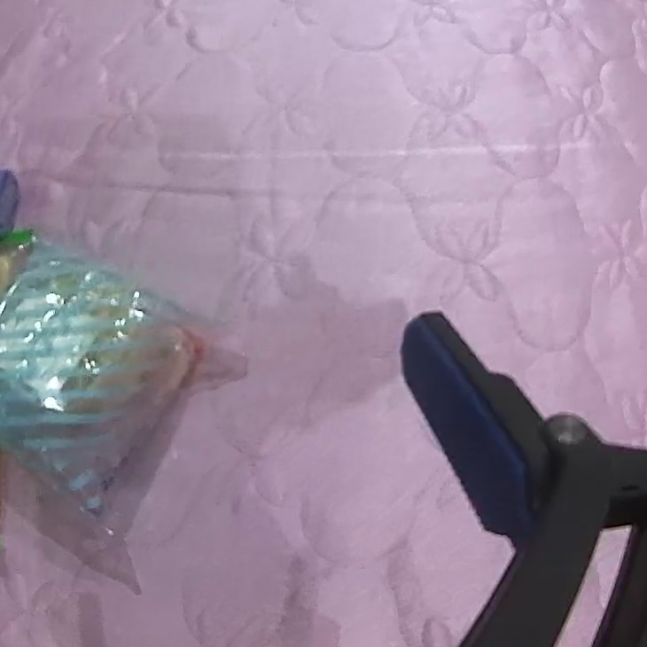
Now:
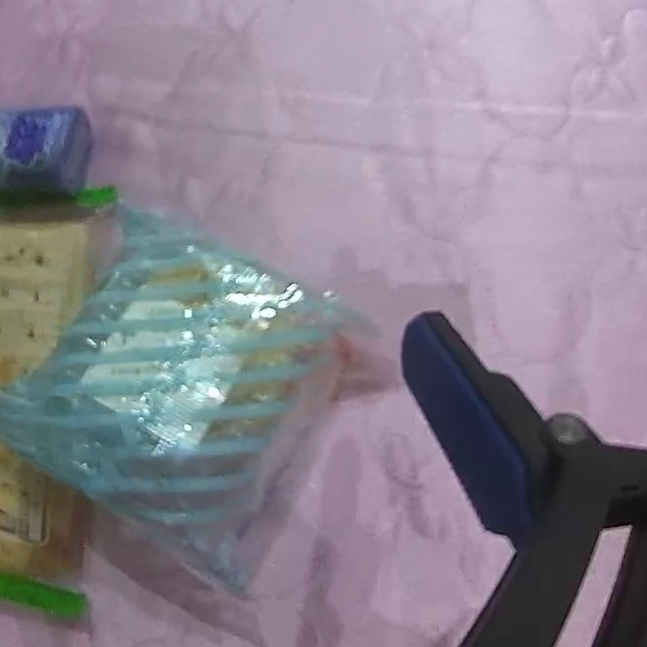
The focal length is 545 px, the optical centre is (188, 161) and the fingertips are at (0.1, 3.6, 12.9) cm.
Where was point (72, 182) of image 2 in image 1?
[1, 226]
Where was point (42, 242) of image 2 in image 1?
out of view
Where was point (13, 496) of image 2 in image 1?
out of view
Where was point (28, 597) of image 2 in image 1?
out of view
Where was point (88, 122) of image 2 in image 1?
[15, 181]
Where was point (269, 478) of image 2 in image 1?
[131, 441]
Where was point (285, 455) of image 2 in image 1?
[147, 429]
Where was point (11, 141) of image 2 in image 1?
out of view
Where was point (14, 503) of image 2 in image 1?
out of view
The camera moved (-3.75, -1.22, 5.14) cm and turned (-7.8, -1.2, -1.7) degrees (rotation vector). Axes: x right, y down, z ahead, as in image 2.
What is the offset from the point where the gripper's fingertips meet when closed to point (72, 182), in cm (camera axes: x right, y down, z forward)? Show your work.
In image 1: (1, 226)
Lens distortion: too large to triangulate
Estimated depth ≈ 17.0 cm
Right of the camera = (x − centre x) × depth / focal length = (72 − 188) × 17.0 / 545 = -3.6 cm
Down from the camera = (y − centre y) × depth / focal length = (182 − 161) × 17.0 / 545 = 0.7 cm
From the fingertips = (right, down, depth) − fingertips = (-3.6, 0.7, 17.0) − (0.1, 3.6, 12.9) = (-3.7, -2.9, 4.1) cm
Would closing now pinch that exact spot? no
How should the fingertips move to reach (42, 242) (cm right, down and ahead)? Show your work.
In image 1: out of view, so can't triangulate
Estimated depth ≈ 16.1 cm
Right of the camera = (x − centre x) × depth / focal length = (42 − 188) × 16.1 / 545 = -4.3 cm
Down from the camera = (y − centre y) × depth / focal length = (242 − 161) × 16.1 / 545 = 2.4 cm
From the fingertips = (right, down, depth) − fingertips = (-4.3, 2.4, 16.1) − (0.1, 3.6, 12.9) = (-4.4, -1.2, 3.2) cm
Would closing now pinch that exact spot? no
